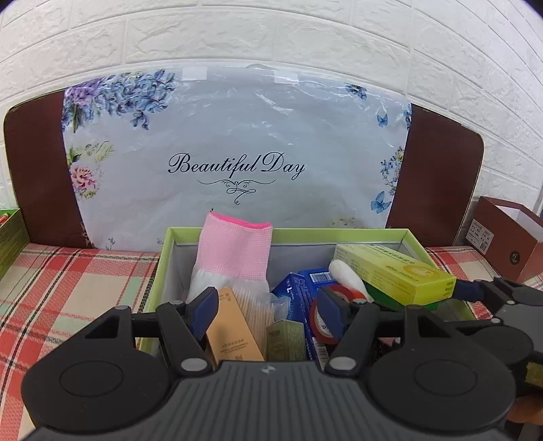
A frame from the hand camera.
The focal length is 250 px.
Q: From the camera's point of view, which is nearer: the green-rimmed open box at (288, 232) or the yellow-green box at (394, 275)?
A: the yellow-green box
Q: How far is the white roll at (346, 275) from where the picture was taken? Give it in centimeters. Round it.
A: 21 centimeters
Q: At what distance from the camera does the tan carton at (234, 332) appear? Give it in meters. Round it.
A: 0.17 meters
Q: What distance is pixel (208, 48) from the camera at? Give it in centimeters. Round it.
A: 25 centimeters
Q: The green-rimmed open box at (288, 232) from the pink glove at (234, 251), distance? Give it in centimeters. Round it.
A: 6 centimeters
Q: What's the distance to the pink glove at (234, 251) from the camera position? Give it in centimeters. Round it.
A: 23 centimeters
